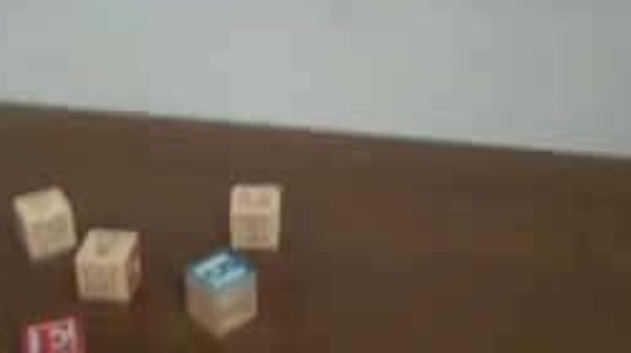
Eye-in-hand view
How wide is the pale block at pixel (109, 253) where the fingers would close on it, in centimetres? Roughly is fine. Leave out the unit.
4

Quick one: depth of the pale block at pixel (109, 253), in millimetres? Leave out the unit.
474

